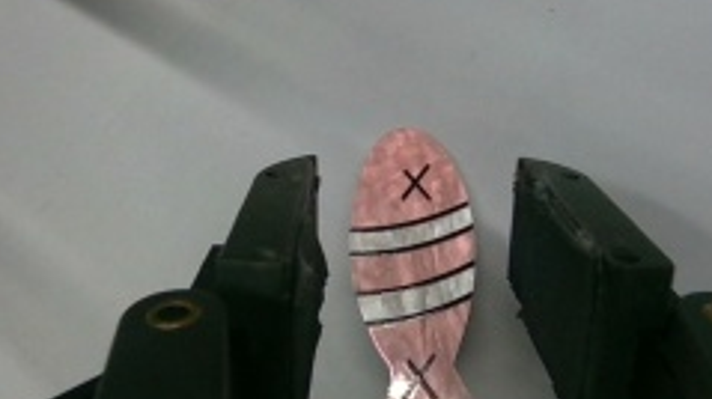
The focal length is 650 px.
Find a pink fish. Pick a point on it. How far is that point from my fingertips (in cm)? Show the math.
Where the fingertips would meet: pixel (413, 206), depth ~ 11.2 cm
Pink fish: pixel (412, 248), depth ~ 11.7 cm
Ahead = object depth - fingertip depth = 11.7 - 11.2 = 0.5 cm
Right of the fingertips ~ 0.0 cm
Down from the fingertips ~ 0.8 cm
Total distance = sqrt(ahead**2 + right**2 + down**2) = sqrt(0.5**2 + 0.0**2 + 0.8**2) = 0.9 cm
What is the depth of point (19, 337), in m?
0.135
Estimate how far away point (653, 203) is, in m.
0.116
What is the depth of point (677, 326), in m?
0.062
